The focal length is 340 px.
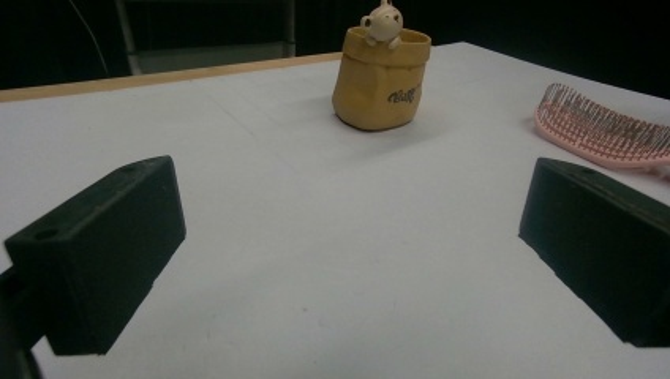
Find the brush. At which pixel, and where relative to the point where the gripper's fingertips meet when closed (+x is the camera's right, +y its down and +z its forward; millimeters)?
(604,125), offset (250, -56, 215)

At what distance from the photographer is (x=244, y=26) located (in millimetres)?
1701

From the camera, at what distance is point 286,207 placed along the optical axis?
0.714 feet

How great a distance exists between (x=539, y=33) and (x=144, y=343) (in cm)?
87.6

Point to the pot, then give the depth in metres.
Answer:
(381, 78), 0.288 metres

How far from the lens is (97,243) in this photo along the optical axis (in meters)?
0.057

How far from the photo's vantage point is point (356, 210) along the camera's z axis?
220mm

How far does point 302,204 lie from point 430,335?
4.28 inches

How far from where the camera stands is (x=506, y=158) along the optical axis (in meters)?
0.297

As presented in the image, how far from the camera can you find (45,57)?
1.271 metres

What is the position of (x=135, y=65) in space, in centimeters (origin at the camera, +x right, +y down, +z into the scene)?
(-85.1, -52.9, 144.6)

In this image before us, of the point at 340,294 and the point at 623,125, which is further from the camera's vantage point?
the point at 623,125

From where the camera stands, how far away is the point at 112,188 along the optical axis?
6.6 centimetres

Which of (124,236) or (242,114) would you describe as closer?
(124,236)

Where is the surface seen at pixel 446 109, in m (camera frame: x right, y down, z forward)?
(0.122, -0.088, 0.377)

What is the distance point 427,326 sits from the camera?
0.156 m

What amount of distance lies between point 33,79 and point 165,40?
50.7cm

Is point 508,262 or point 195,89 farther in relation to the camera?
point 195,89
